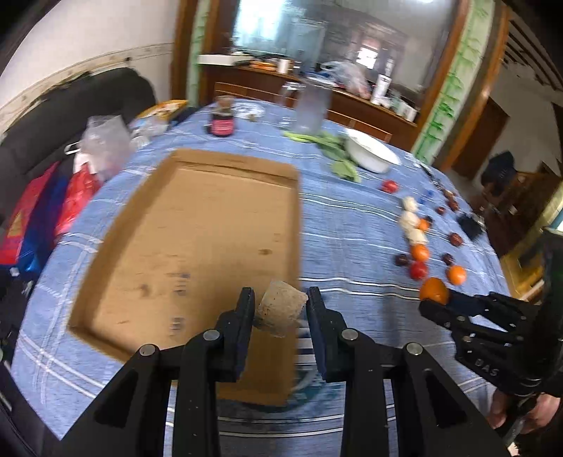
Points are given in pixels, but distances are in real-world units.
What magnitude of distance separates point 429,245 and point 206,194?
399mm

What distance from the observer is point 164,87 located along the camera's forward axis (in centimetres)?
108.3

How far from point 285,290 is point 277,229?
177mm

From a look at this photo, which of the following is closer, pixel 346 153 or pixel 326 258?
pixel 326 258

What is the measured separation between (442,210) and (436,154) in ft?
2.880

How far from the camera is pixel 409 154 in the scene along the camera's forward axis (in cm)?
62.1

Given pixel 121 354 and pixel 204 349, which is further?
pixel 121 354

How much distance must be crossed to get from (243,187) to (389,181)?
308mm

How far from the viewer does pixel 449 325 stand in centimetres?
12.6

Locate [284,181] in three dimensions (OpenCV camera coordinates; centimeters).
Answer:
(0.7, -8.7, 33.6)

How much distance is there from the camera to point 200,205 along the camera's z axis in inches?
10.92

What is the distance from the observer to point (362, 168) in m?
0.459

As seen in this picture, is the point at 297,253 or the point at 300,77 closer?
the point at 297,253

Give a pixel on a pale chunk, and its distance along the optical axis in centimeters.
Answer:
(280, 308), 10.1 centimeters

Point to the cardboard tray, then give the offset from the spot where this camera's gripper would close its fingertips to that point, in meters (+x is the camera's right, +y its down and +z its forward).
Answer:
(197,246), offset (-0.095, -0.023, 0.104)

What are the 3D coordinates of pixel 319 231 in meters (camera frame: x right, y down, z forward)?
(0.054, -0.007, 0.297)

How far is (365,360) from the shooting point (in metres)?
0.062

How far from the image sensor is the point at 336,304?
0.742 ft

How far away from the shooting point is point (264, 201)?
1.009 feet
